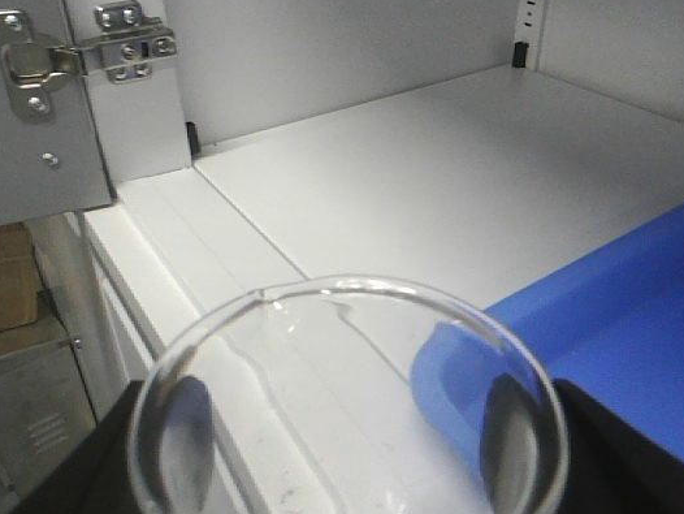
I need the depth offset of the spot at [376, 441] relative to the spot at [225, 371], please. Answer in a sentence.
With the spot at [225, 371] set to zero depth, the spot at [376, 441] sits at 14.3cm.
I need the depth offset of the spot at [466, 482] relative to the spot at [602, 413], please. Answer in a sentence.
With the spot at [602, 413] set to zero depth, the spot at [466, 482] sits at 13.6cm.
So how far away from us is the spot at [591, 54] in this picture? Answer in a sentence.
The scene depth at the spot at [591, 54] is 57.3cm.
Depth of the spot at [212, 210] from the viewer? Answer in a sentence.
The spot at [212, 210] is at a depth of 42.6cm.
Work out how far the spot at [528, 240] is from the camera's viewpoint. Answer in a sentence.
The estimated depth of the spot at [528, 240] from the camera is 39.1cm.
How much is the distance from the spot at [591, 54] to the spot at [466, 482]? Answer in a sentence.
The distance from the spot at [591, 54] to the spot at [466, 482] is 46.3cm.
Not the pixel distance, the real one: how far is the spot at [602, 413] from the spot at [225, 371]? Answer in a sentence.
As the crow flies, the spot at [602, 413] to the spot at [225, 371] is 6.4cm.
